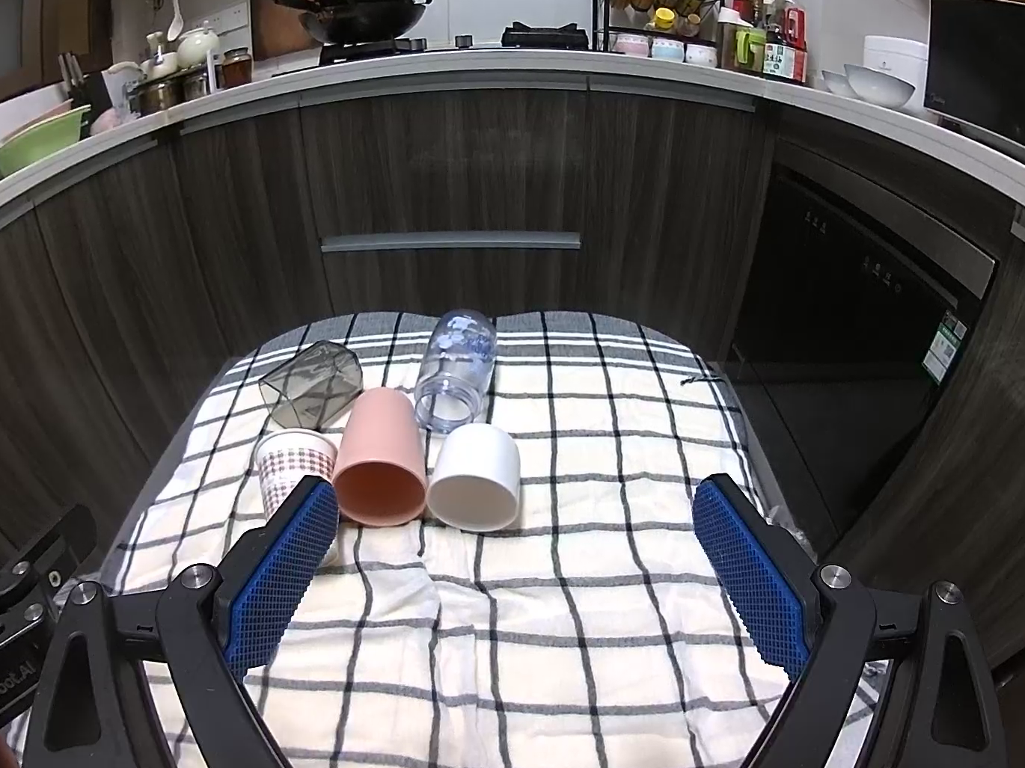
Does the white cup @ <476, 473> surpass 4 cm in width? Return a boolean.
True
Figure out whether the checked cloth or the smoky square cup @ <314, 389> is nearer the camera.
The checked cloth
I need the actual distance from the houndstooth paper cup @ <288, 466> to the checked cloth @ <509, 660>, not the on-screen one. Measure in centimetres.
21.1 cm
Checking: how far is the pink cup @ <381, 458> from my camera right now? Measure in centimetres.
31.2 cm
What distance is there between the dishwasher @ <853, 316> and the pink cup @ <381, 458>? Measure in centimetres.
70.6 cm
Looking at this photo, what's the depth of the white cup @ <476, 473>? Measure in centimetres.
31.1 cm
